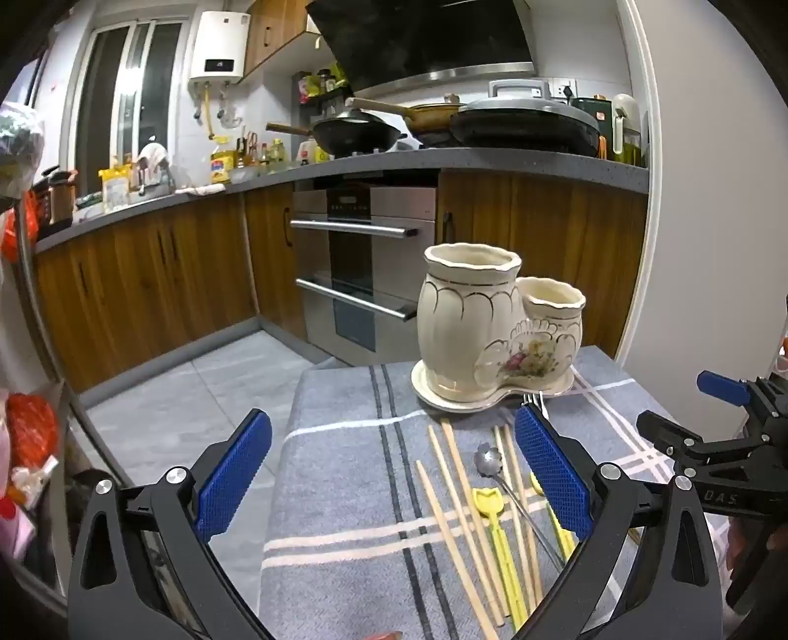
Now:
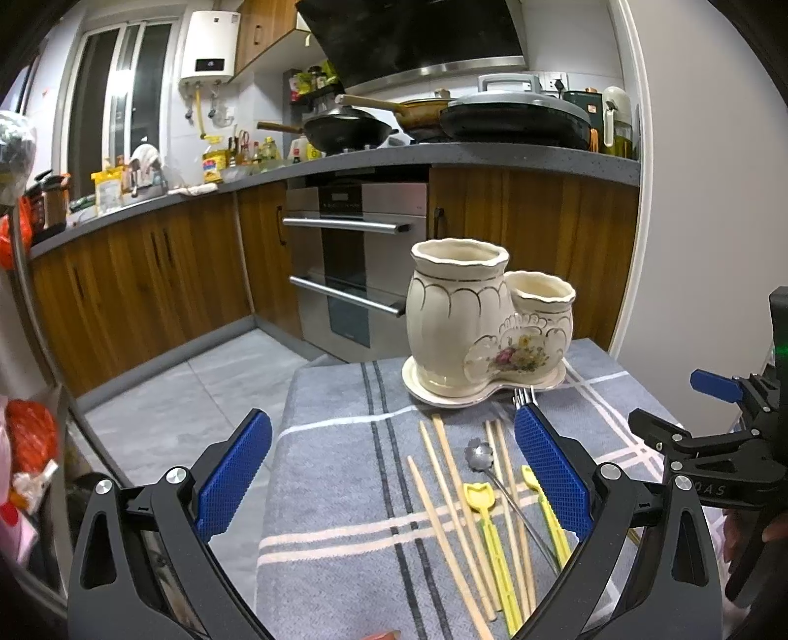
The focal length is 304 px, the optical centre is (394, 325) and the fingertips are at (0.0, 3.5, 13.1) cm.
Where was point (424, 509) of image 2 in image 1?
[433, 514]
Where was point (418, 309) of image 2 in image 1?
[430, 313]
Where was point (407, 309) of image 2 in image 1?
[418, 312]
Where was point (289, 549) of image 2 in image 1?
[294, 552]
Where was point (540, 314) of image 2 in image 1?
[551, 319]
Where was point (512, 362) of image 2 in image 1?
[522, 367]
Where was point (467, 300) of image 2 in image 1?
[480, 304]
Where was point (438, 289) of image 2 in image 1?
[450, 293]
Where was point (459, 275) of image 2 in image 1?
[472, 280]
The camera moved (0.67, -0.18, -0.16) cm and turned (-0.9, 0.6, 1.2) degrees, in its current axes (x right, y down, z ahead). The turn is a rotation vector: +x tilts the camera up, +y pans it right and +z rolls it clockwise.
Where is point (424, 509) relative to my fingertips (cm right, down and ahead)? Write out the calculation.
Match in image 1: (433, 514)
Lens distortion: too large to triangulate
Estimated depth: about 19.6 cm
Right of the camera: about 2.3 cm
Down from the camera: about 13.8 cm
Offset = (right, down, depth) - fingertips = (2.3, 13.8, 19.6) - (0.0, 3.5, 13.1) = (2.3, 10.3, 6.5) cm
Would closing now pinch that exact spot? no
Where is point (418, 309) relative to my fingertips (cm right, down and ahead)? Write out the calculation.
Match in image 1: (430, 313)
Lens distortion: small
With the camera's turn undone = (430, 313) rotated by (0.9, -0.6, -1.2) degrees = (426, 308)
Disparity in x = 426 - 418 = 8 px, too small to triangulate
Estimated depth: about 25.5 cm
Right of the camera = (x - centre x) * depth / focal length = (418 - 394) * 25.5 / 304 = 2.0 cm
Down from the camera = (y - centre y) * depth / focal length = (309 - 325) * 25.5 / 304 = -1.3 cm
Offset = (right, down, depth) - fingertips = (2.0, -1.3, 25.5) - (0.0, 3.5, 13.1) = (2.0, -4.8, 12.4) cm
Would closing now pinch that exact spot? no
